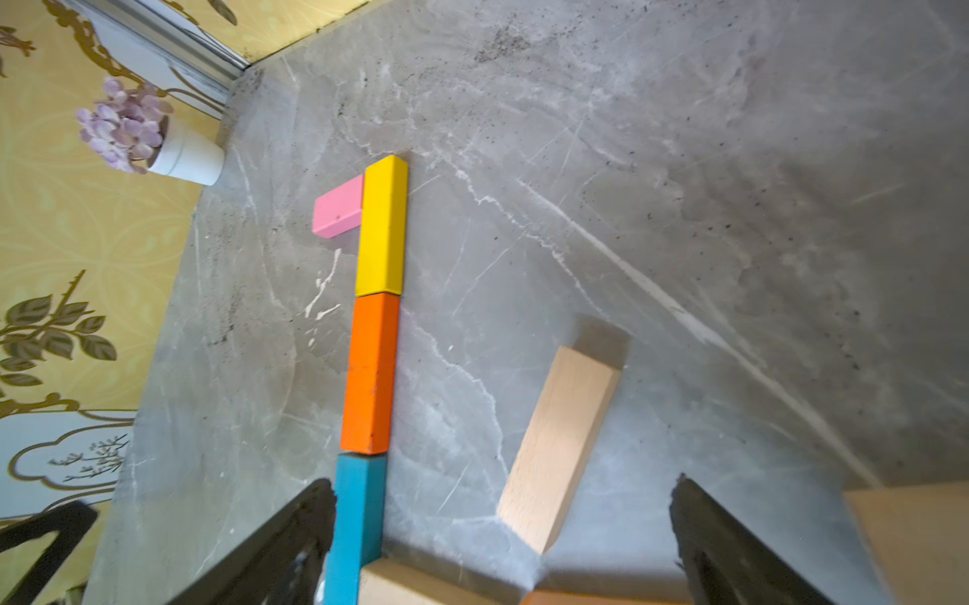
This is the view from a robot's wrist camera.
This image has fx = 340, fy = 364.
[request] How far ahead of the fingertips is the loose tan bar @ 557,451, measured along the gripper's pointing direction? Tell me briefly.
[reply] The loose tan bar @ 557,451: 3.8 cm.
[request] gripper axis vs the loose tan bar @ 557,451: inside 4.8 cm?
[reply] yes
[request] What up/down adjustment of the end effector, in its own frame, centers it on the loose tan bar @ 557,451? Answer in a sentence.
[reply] You'd move 2.6 cm down.
